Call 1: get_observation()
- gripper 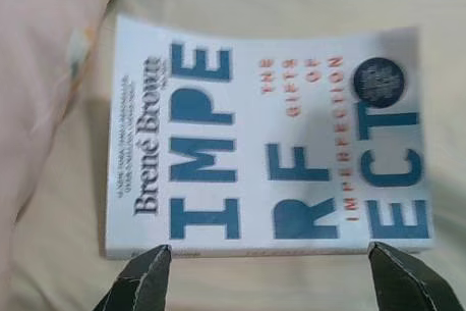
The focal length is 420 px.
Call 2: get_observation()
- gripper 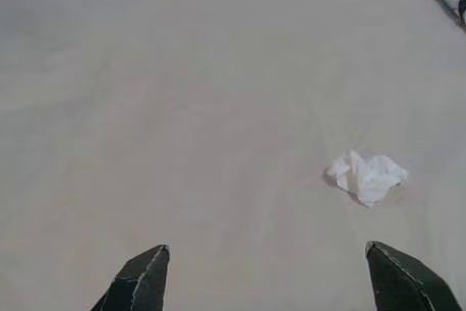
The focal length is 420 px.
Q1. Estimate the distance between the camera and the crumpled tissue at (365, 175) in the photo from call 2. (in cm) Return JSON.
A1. {"value_cm": 37.7}

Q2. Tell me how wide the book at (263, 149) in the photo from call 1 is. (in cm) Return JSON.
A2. {"value_cm": 18.9}

